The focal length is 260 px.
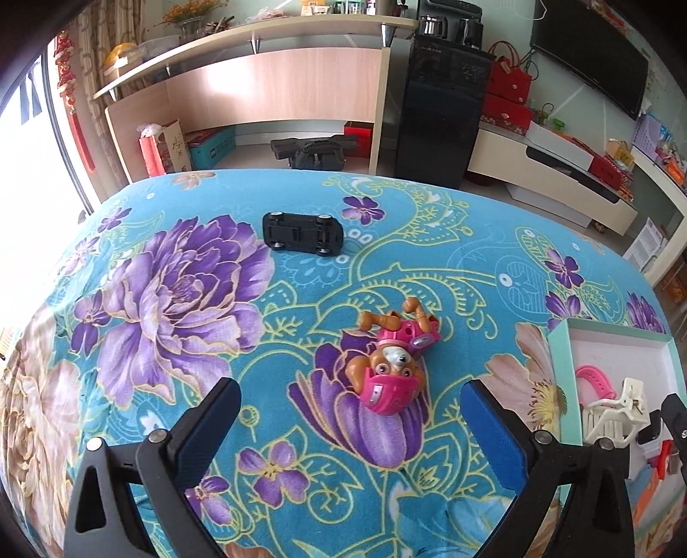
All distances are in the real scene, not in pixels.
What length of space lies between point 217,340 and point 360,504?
14.8 centimetres

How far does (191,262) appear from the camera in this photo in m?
0.217

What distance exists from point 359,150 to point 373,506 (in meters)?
1.345

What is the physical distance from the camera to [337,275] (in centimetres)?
21.2

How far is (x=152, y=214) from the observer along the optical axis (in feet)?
0.863

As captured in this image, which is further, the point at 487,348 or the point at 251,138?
the point at 251,138

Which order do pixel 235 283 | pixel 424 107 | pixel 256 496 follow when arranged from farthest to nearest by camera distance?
pixel 424 107 → pixel 235 283 → pixel 256 496

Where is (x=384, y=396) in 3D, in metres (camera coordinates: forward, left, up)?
(0.132, -0.019, -0.050)

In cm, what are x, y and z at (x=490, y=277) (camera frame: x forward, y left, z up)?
(21.9, -13.1, 2.3)

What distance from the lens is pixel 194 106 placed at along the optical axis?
3.159ft

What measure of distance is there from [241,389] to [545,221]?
0.407 metres

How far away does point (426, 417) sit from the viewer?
0.507 feet

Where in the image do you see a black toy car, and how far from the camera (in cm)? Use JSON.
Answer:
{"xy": [303, 234], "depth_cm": 21.7}

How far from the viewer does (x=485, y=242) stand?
24.3cm

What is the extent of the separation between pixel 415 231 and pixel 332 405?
0.176m

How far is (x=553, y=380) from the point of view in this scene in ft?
0.543

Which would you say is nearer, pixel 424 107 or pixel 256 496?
pixel 256 496

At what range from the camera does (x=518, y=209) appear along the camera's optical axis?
0.297 meters
